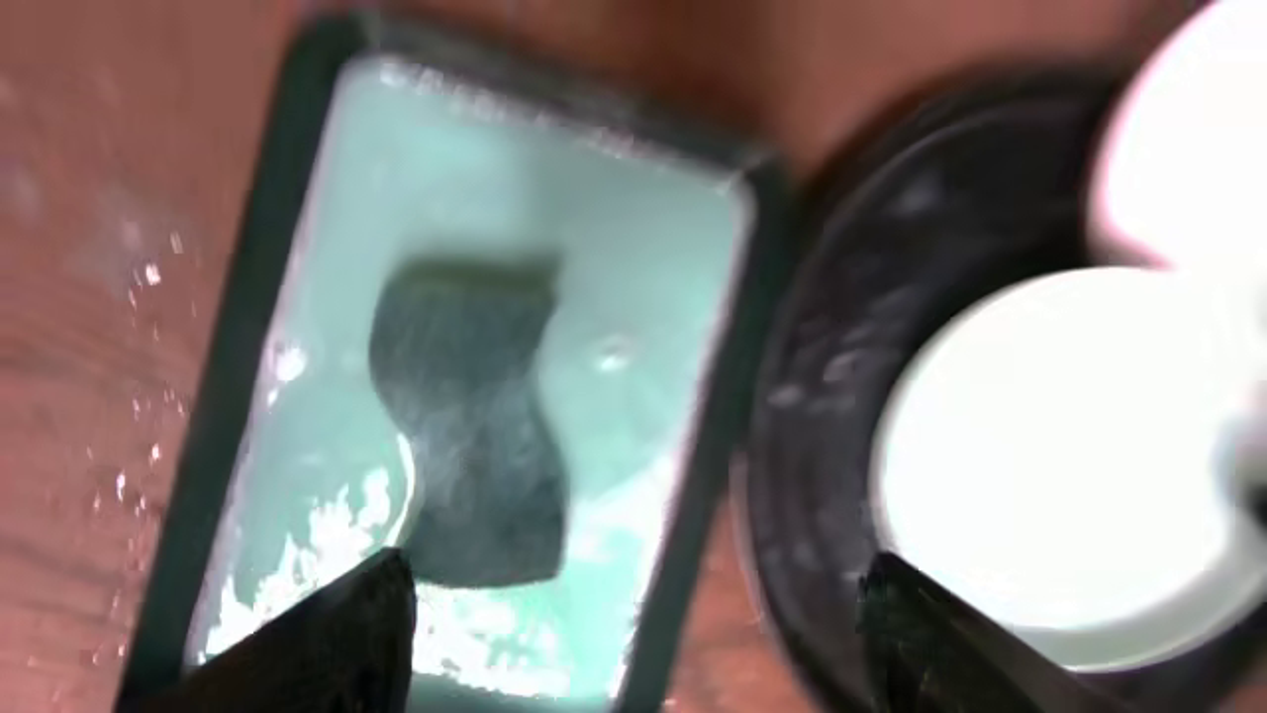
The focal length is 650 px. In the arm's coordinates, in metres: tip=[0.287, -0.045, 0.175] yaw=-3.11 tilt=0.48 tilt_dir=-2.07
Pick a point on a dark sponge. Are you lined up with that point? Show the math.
Dark sponge: pixel (472, 424)
Spot straight below the gripper: (525, 421)
Offset right in the picture ≈ -0.021 m
Offset up in the picture ≈ -0.001 m
Picture right, in the arm's axes = (cos(yaw), sin(yaw)) = (cos(-3.11), sin(-3.11)) = (-1.000, -0.032)
Picture up, in the arm's axes = (-sin(yaw), cos(yaw)) = (0.032, -1.000)
Move = offset right × picture right + offset up × picture up = -0.021 × (-1.000, -0.032) + (-0.001) × (0.032, -1.000) = (0.021, 0.002) m
New position = tip + move = (0.287, -0.045) + (0.021, 0.002) = (0.308, -0.043) m
Distance to move = √(0.021² + 0.002²) = 0.021 m
Lined up (within 0.02 m)? 0.021 ≥ 0.02, so no
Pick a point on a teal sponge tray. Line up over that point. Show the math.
Teal sponge tray: pixel (319, 238)
Spot straight below the gripper: (525, 421)
Offset right in the picture ≈ -0.078 m
Offset up in the picture ≈ 0.071 m
Picture right, in the arm's axes = (cos(yaw), sin(yaw)) = (cos(-3.11), sin(-3.11)) = (-1.000, -0.032)
Picture up, in the arm's axes = (-sin(yaw), cos(yaw)) = (0.032, -1.000)
Move = offset right × picture right + offset up × picture up = -0.078 × (-1.000, -0.032) + 0.071 × (0.032, -1.000) = (0.080, -0.069) m
New position = tip + move = (0.287, -0.045) + (0.080, -0.069) = (0.367, -0.114) m
Distance to move = √(0.080² + (-0.069)²) = 0.106 m
Lined up before moving (within 0.02 m)? 0.106 ≥ 0.02, so no
